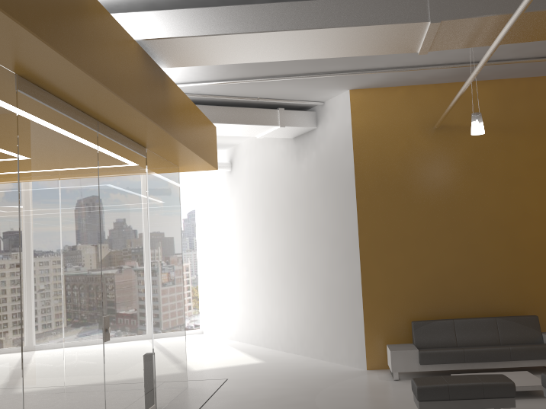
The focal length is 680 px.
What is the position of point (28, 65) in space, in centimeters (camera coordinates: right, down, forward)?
(-178, -101, 498)

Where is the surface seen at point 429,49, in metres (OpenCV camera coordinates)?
(1.73, -1.71, 7.40)

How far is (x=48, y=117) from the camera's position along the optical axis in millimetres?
5708

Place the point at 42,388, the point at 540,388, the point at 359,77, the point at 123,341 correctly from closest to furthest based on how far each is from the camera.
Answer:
the point at 42,388 < the point at 123,341 < the point at 540,388 < the point at 359,77

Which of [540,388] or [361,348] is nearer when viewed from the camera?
[540,388]

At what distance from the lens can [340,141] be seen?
36.9ft

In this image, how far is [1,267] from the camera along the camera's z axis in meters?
4.76

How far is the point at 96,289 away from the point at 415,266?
18.6ft

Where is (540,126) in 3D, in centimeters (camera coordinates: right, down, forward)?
(425, -125, 1062)

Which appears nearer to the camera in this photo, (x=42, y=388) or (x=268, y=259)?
(x=42, y=388)

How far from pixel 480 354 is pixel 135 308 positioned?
484 cm

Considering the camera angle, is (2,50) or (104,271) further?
(104,271)

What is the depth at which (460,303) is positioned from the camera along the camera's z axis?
10.5 meters

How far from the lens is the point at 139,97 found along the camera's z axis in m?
6.61

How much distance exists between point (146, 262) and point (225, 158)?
8144 millimetres

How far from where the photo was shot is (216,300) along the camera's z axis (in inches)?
664

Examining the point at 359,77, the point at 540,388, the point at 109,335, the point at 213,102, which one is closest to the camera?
the point at 109,335

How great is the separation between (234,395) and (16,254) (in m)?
4.93

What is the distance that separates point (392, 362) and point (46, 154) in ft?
19.4

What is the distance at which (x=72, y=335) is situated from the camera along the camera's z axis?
5.92 meters

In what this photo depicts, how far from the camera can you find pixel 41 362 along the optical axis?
17.4 ft

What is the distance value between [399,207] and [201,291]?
850 cm

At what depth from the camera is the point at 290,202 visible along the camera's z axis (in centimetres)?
1302
